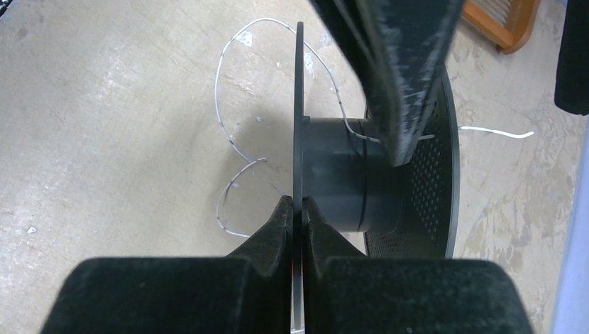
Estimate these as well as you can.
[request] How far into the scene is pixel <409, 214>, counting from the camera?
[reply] It's roughly 165 mm from the lens.
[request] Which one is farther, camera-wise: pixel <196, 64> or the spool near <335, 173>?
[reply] Pixel <196, 64>, I'd say.
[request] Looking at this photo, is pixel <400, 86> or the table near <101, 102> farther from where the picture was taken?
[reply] The table near <101, 102> is the farther one.
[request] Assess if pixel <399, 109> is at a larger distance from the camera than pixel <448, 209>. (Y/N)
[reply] N
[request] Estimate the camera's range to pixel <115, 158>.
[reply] Looks like 273 mm.
